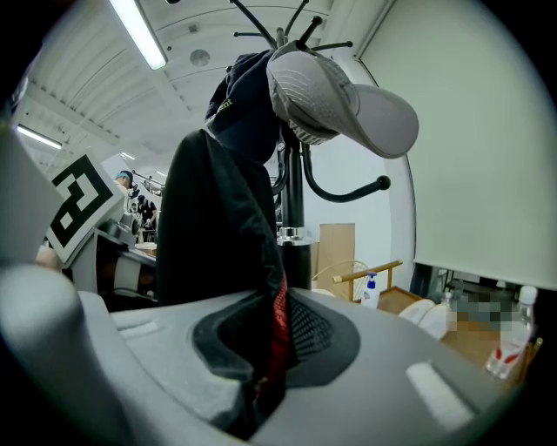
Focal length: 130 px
<question>What is the distance between the camera and the surface at x=378, y=216 in inches? Return JSON.</question>
<answer>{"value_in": 26.6}</answer>
<question>What's the depth to the surface at x=352, y=218 in inches? Return JSON.</question>
<answer>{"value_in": 36.8}</answer>
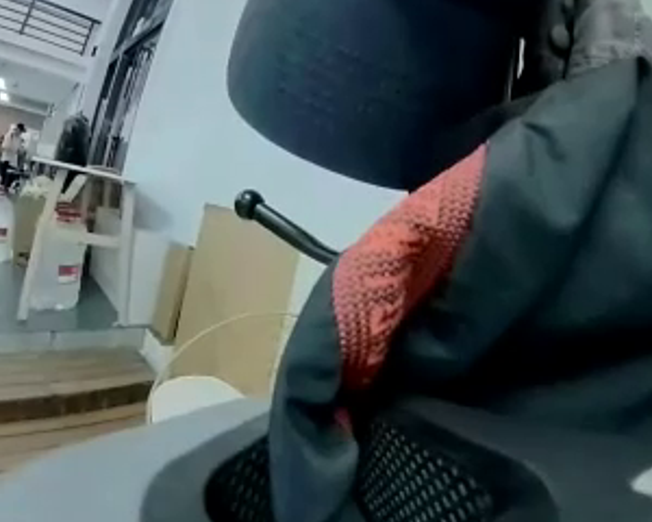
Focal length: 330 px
<question>What is the distance between the camera and the surface at x=72, y=142 in inches? Return JSON.</question>
<answer>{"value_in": 137.3}</answer>
<question>What's the depth to the surface at x=411, y=44 in inches? Return JSON.</question>
<answer>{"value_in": 3.7}</answer>
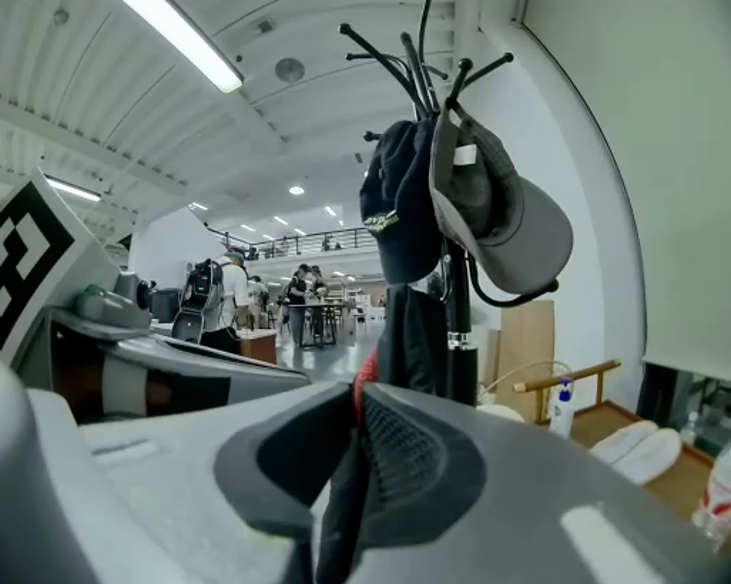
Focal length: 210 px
<question>What is the distance between the camera and the surface at x=218, y=221 in inches? Return JSON.</question>
<answer>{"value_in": 143.8}</answer>
<question>What's the depth to the surface at x=203, y=177 in inches? Return JSON.</question>
<answer>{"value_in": 93.6}</answer>
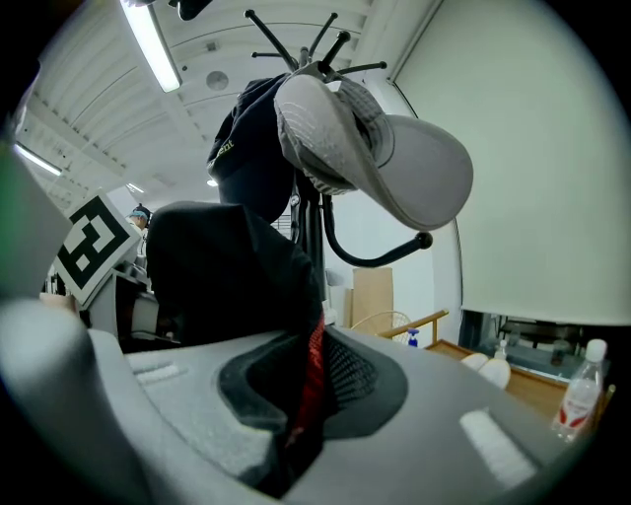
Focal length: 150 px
<question>What is the distance between the camera and the surface at x=418, y=241 in inches? Return JSON.</question>
<answer>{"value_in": 5.8}</answer>
<question>What's the depth to the surface at x=448, y=286 in inches? Return JSON.</question>
<answer>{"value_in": 22.9}</answer>
